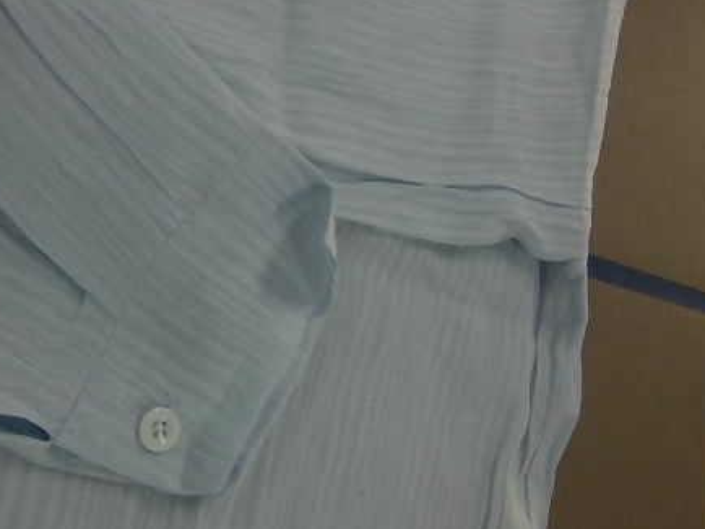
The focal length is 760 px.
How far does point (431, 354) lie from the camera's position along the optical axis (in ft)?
0.908

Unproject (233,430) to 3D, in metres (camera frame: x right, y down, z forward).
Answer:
(-0.036, 0.050, 0.226)

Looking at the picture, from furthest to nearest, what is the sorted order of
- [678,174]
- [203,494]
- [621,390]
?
[678,174], [621,390], [203,494]

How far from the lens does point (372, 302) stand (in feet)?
0.857

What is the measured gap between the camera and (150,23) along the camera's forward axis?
0.214m

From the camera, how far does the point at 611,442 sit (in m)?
0.343

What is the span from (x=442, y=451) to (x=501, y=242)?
0.271 ft

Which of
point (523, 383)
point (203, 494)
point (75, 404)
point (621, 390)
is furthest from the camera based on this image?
point (621, 390)

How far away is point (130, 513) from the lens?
0.680ft

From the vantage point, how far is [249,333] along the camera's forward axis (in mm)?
230

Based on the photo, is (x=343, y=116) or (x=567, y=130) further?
(x=567, y=130)

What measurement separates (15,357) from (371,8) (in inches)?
6.53

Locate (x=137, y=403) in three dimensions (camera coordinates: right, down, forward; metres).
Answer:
(-0.060, 0.039, 0.208)

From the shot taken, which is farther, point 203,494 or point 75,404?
point 203,494

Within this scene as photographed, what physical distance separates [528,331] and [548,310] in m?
0.014

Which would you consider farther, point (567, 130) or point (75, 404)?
point (567, 130)

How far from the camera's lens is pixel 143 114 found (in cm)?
21.1

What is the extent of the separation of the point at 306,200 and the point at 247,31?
0.056 metres

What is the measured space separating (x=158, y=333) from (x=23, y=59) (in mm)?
83

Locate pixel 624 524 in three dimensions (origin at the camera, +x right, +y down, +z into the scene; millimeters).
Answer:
(120, 115, 347)

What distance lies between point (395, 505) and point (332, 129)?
0.131 m

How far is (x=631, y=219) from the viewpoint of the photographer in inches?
13.93

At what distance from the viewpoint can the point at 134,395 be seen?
208 millimetres
